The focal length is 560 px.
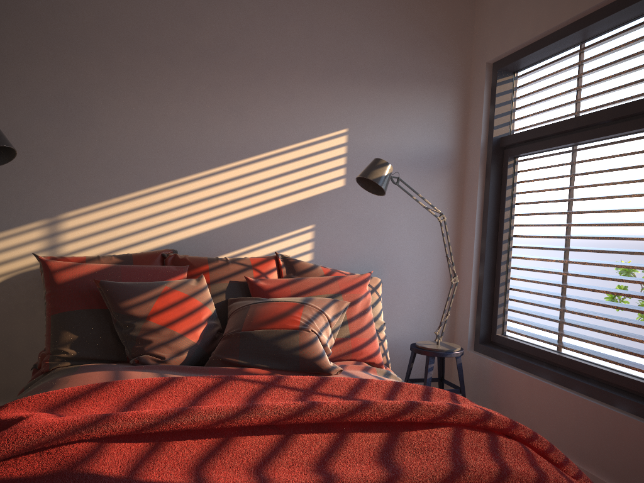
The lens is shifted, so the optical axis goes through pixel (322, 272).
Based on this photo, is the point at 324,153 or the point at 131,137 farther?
the point at 324,153

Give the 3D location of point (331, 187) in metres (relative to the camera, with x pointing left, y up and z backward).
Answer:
(-0.06, 0.56, -3.68)

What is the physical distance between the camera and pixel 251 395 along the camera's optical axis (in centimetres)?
190

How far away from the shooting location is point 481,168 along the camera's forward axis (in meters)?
3.75

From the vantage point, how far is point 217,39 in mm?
3420

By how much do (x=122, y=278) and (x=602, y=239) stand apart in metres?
2.49

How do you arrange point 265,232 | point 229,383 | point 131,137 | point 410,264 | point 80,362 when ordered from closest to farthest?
point 229,383, point 80,362, point 131,137, point 265,232, point 410,264

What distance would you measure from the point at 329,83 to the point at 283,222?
0.95 meters

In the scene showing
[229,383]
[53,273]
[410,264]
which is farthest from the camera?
[410,264]

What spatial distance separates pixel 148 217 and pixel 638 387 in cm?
279

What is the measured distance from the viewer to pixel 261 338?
8.45 ft

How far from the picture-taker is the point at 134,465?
1451mm

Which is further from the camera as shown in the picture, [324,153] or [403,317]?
[403,317]

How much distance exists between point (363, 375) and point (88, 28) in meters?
2.52

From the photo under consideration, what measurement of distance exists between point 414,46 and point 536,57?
805mm

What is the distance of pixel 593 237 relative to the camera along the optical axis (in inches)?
116

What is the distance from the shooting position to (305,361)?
2521 mm

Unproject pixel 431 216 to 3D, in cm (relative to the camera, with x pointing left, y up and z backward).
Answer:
(-77, 39, -389)

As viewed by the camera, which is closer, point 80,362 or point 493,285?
point 80,362

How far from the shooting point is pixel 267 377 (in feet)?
6.57

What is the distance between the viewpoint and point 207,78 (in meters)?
3.42

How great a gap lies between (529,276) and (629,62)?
130 centimetres

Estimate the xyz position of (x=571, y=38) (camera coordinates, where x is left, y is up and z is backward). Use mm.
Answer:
(-1361, 1278, -3040)
